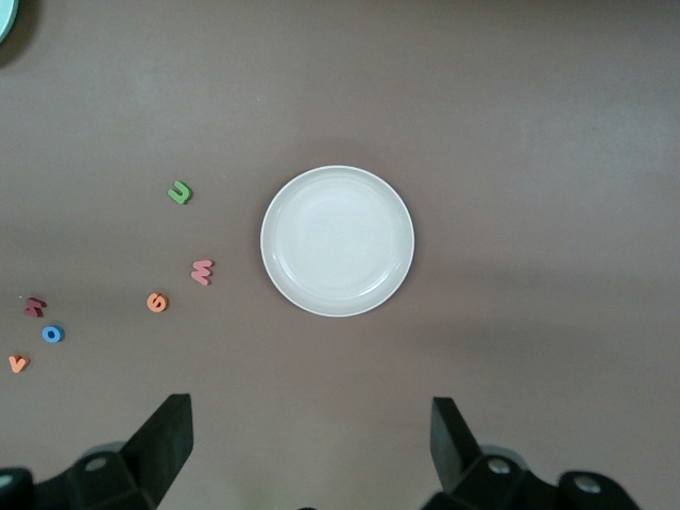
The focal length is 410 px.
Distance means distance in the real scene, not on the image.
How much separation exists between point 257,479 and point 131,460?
59.8cm

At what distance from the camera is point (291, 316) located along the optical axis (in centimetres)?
57.7

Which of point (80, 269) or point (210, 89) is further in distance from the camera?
point (80, 269)

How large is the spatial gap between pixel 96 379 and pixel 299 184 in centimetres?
41.9

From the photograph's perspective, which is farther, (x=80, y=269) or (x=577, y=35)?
(x=80, y=269)

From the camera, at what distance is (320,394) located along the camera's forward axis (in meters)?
0.600

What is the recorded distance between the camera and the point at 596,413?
0.598 metres

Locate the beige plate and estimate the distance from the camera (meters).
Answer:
(337,241), 0.550 meters

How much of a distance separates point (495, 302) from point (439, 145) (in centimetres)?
22.8

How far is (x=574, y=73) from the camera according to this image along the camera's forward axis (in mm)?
508

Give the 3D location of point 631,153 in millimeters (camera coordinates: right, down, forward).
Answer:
(374, -133, 526)

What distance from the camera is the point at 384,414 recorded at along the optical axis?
0.604 metres

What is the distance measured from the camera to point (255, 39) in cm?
50.4

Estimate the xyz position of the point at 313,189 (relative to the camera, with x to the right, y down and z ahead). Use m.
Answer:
(-0.037, -0.087, 0.533)

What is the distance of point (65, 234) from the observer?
557mm

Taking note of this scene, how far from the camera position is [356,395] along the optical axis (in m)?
0.599

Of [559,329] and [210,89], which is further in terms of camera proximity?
[559,329]

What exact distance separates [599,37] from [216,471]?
798mm
